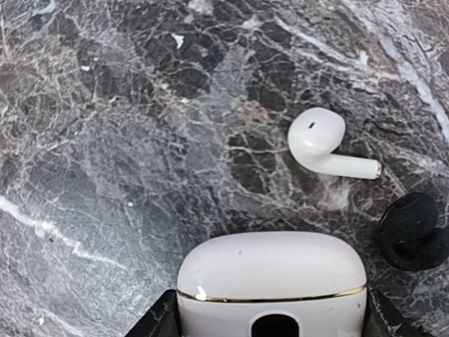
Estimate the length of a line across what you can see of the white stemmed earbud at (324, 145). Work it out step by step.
True size ~ 2.5 cm
Edge pixels: (299, 114), (350, 177)
Size in pixels = sqrt((350 - 299)**2 + (177 - 114)**2) = 81 px
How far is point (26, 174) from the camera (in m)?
0.100
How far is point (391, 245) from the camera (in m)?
0.096
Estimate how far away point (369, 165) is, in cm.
10.0
